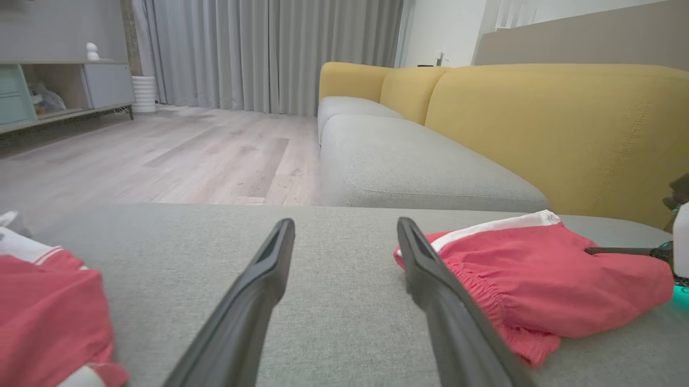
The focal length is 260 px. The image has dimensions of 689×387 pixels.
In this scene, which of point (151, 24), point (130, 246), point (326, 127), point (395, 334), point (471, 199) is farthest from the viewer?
point (151, 24)

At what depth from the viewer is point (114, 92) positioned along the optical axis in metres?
2.08

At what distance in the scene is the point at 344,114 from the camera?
1529mm

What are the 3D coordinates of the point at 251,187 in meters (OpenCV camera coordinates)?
(-0.469, -0.087, 1.323)

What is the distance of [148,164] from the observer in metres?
1.47

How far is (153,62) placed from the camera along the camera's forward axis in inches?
120.03

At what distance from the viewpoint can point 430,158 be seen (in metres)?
0.76

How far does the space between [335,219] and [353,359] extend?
205mm

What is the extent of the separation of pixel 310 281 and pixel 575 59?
1371 millimetres

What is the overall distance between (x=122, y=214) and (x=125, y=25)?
316.2 centimetres

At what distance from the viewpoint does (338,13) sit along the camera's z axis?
3064 millimetres

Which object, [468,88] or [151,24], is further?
[151,24]

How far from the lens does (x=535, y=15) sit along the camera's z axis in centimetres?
149.6

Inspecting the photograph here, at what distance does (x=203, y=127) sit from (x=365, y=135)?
6.539 feet

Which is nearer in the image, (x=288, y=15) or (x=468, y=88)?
(x=468, y=88)

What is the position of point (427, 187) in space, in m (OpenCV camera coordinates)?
(0.194, -0.041, 0.624)

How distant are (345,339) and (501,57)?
176.0 centimetres

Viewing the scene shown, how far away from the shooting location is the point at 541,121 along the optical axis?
77.1 centimetres

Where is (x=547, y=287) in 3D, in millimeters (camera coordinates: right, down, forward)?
(151, 62, 192)

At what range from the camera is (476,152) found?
106.4 cm

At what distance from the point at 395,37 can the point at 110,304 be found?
382.9 cm

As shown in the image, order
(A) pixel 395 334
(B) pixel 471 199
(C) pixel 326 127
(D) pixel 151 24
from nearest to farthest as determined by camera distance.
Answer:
(A) pixel 395 334
(B) pixel 471 199
(C) pixel 326 127
(D) pixel 151 24

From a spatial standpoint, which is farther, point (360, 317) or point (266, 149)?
point (266, 149)
